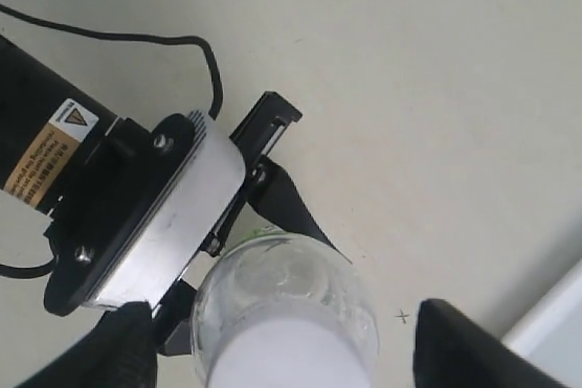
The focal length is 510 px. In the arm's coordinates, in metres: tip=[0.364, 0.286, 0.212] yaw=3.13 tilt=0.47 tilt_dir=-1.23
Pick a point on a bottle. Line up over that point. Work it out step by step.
Bottle: at (286, 331)
Spot straight below the gripper: (288, 342)
Offset right in the image ≈ 0.000 m
Offset up in the image ≈ 0.002 m
Image right, in the arm's axes = (cos(yaw), sin(yaw)) = (cos(3.13), sin(3.13)) = (-1.000, 0.012)
Image up, in the arm's axes = (-sin(yaw), cos(yaw)) = (-0.012, -1.000)
Move = offset right × image right + offset up × image up = 0.000 × (-1.000, 0.012) + 0.002 × (-0.012, -1.000) = (0.000, -0.002) m
Target = tip + move = (0.364, 0.286) + (0.000, -0.002) = (0.364, 0.284) m
Distance to move = √(0.000² + (-0.002)²) = 0.002 m
Lined up before the move (within 0.02 m)? 0.002 < 0.02, so yes
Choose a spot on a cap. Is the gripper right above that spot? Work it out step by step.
Cap: at (288, 385)
Spot straight below the gripper: (288, 342)
Offset right in the image ≈ 0.001 m
Offset up in the image ≈ -0.010 m
Image right, in the arm's axes = (cos(yaw), sin(yaw)) = (cos(3.13), sin(3.13)) = (-1.000, 0.012)
Image up, in the arm's axes = (-sin(yaw), cos(yaw)) = (-0.012, -1.000)
Move = offset right × image right + offset up × image up = 0.001 × (-1.000, 0.012) + (-0.010) × (-0.012, -1.000) = (-0.001, 0.010) m
Target = tip + move = (0.364, 0.286) + (-0.001, 0.010) = (0.363, 0.296) m
Distance to move = √((-0.001)² + 0.010²) = 0.010 m
Lined up (within 0.02 m)? 0.010 < 0.02, so yes
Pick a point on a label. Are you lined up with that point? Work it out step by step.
Label: at (48, 153)
Spot straight below the gripper: (288, 342)
Offset right in the image ≈ -0.106 m
Offset up in the image ≈ 0.057 m
Image right, in the arm's axes = (cos(yaw), sin(yaw)) = (cos(3.13), sin(3.13)) = (-1.000, 0.012)
Image up, in the arm's axes = (-sin(yaw), cos(yaw)) = (-0.012, -1.000)
Move = offset right × image right + offset up × image up = -0.106 × (-1.000, 0.012) + 0.057 × (-0.012, -1.000) = (0.105, -0.058) m
Target = tip + move = (0.364, 0.286) + (0.105, -0.058) = (0.469, 0.228) m
Distance to move = √(0.105² + (-0.058)²) = 0.120 m
Lined up (within 0.02 m)? 0.120 ≥ 0.02, so no
